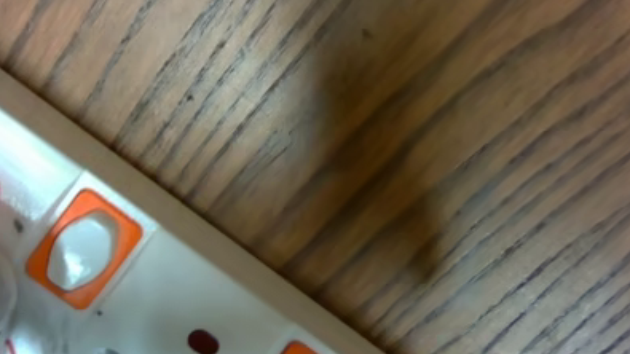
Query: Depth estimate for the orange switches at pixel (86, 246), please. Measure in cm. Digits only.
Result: 10.2
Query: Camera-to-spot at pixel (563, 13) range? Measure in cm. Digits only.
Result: 11.3
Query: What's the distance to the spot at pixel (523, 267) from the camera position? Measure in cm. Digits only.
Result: 12.6
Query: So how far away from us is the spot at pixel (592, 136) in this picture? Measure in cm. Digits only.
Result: 11.8
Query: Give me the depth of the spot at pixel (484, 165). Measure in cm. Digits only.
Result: 12.0
